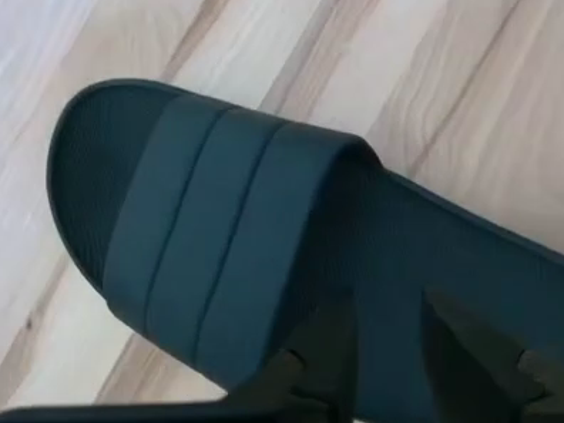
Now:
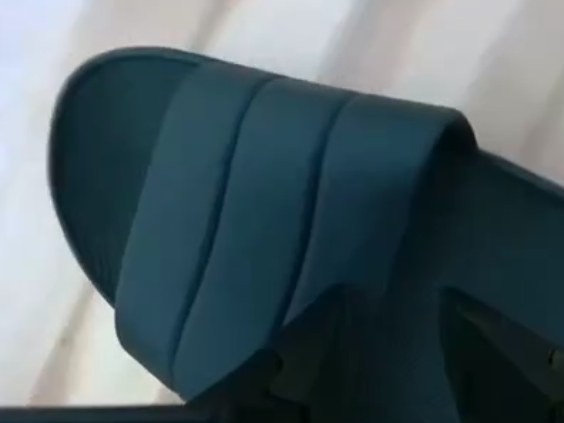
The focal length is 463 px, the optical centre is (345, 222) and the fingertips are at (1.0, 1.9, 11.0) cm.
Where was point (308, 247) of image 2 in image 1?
[233, 238]
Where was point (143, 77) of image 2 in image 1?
[132, 103]
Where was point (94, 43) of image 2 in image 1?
[82, 73]
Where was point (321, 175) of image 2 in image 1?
[252, 183]
